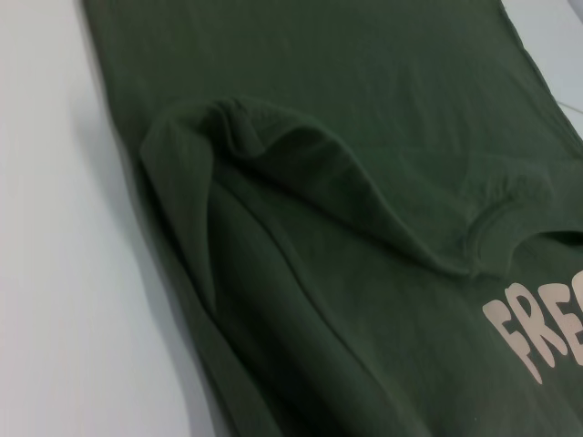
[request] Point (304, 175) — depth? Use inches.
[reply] It's about 10.8 in away.
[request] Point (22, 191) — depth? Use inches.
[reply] It's about 7.3 in away.
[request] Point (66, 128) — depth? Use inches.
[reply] It's about 8.2 in away.
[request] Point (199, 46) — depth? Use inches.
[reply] It's about 11.0 in away.
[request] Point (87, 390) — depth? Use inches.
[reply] It's about 6.6 in away.
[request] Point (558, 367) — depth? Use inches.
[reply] It's about 12.9 in away.
